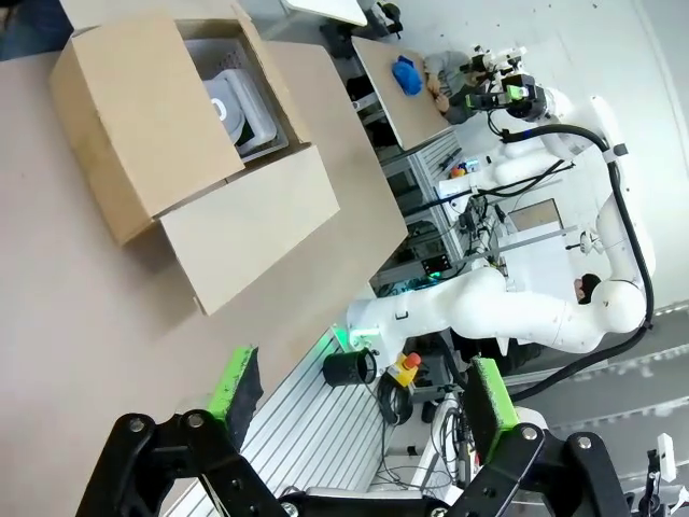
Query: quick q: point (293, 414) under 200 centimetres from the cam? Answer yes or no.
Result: yes
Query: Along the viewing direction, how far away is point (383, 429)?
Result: about 103.4 centimetres
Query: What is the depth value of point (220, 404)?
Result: about 10.7 centimetres
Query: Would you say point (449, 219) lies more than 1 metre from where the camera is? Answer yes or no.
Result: yes
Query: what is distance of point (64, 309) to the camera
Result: about 35.8 centimetres
